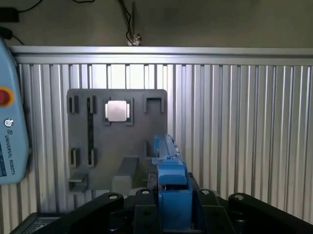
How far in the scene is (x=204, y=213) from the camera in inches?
3.35

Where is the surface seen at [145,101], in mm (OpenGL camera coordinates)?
(-22, 36, -390)

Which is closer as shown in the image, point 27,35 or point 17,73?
point 17,73

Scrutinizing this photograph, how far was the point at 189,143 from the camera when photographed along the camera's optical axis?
0.418m

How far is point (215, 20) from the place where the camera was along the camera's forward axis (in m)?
1.215

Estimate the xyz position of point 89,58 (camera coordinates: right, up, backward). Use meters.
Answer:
(-0.139, 0.127, -0.397)

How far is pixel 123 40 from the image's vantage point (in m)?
1.205

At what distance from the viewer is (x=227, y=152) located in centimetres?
42.5

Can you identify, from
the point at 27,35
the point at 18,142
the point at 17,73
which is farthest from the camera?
the point at 27,35

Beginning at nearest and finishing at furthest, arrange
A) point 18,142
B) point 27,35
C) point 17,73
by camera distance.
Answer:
1. point 18,142
2. point 17,73
3. point 27,35

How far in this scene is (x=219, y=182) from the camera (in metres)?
0.429

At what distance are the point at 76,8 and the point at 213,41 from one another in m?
0.879

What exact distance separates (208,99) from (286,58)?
19.8 centimetres

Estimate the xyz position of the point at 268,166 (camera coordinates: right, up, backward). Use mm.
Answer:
(253, -108, -428)

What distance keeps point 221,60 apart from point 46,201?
0.486 m

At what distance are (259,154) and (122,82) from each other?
33.9 cm

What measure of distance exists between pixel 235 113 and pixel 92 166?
32.0cm

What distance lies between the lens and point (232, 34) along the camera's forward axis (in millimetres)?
1226

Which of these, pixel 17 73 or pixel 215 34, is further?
pixel 215 34

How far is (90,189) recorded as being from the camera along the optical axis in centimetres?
41.2

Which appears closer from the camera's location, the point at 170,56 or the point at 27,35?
the point at 170,56

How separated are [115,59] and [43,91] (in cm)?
16.6

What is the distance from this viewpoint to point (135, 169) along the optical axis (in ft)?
1.059
